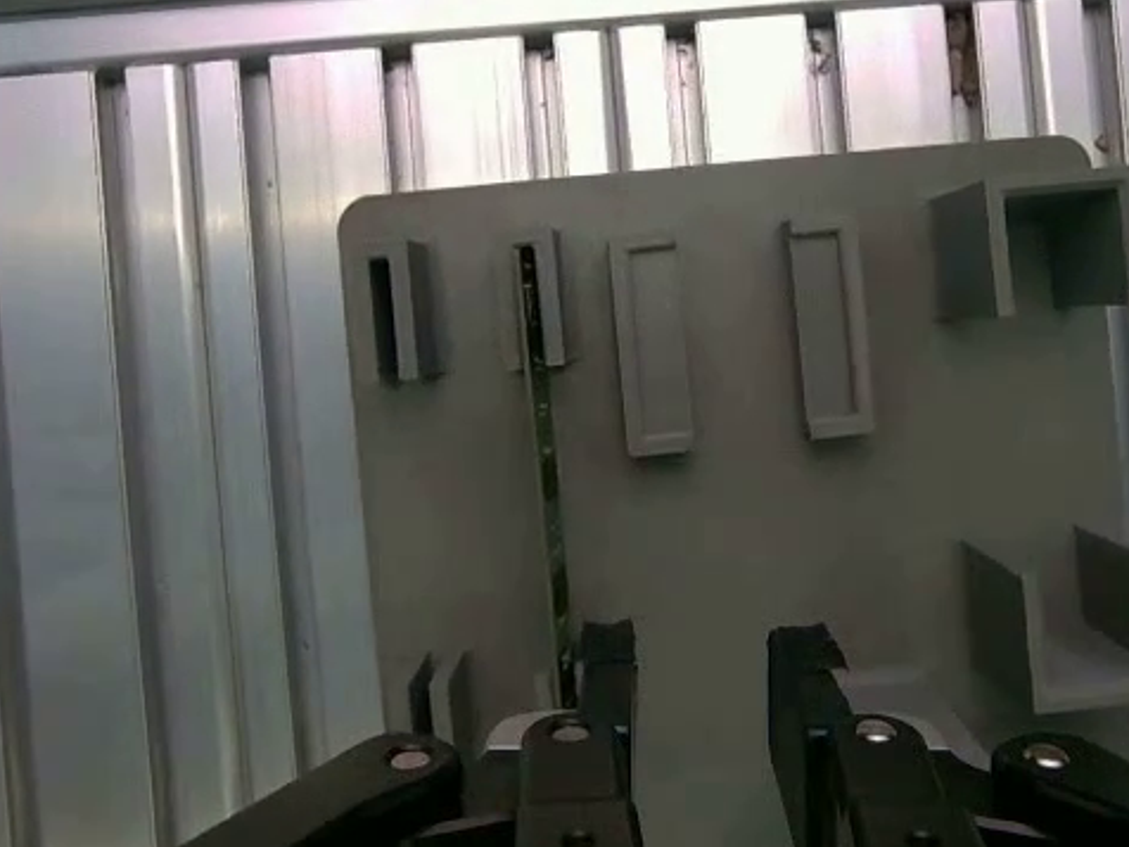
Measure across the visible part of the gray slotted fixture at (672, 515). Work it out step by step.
True size ≈ 20.4 cm
Endpoints: (371, 543), (1117, 475)
Size in pixels = √((1117 − 371)² + (543 − 475)²) = 749 px
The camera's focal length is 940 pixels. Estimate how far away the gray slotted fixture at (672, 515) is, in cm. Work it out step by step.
Depth = focal length × true size ÷ size in pixels = 940 × 20.4 ÷ 749 = 25.6 cm
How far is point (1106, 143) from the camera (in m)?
0.268
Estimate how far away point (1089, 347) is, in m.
0.257
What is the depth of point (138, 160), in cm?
25.9
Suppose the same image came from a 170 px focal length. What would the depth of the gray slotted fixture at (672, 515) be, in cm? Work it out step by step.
Depth = focal length × true size ÷ size in pixels = 170 × 20.4 ÷ 749 = 4.6 cm
